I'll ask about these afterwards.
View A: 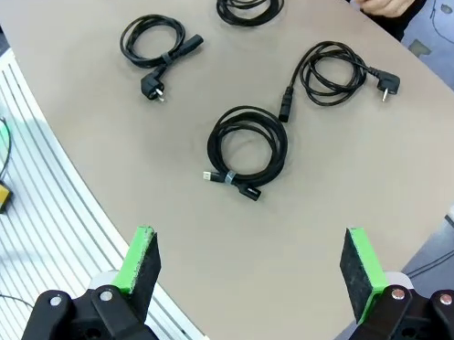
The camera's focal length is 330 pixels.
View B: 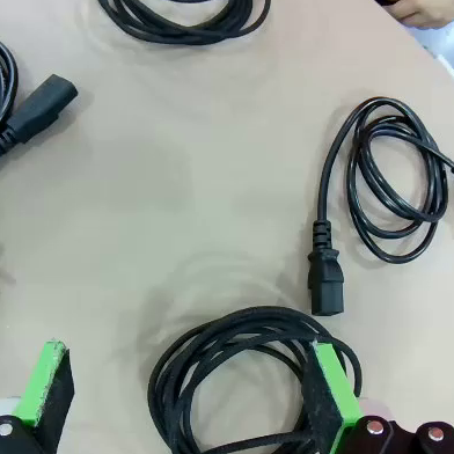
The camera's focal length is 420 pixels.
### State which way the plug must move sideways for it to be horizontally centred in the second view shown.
Left

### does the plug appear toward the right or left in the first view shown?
Left

